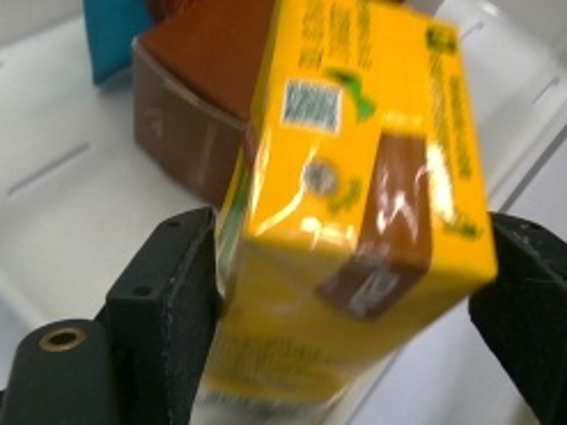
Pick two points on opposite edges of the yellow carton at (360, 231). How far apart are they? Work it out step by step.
Real span ≈ 9.6 cm
Edge pixels: (318, 401), (416, 14)
Span in pixels = √((416 − 318)² + (401 − 14)²) = 399 px
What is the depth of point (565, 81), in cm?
28.8
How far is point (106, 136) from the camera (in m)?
0.20
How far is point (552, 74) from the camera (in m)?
0.29
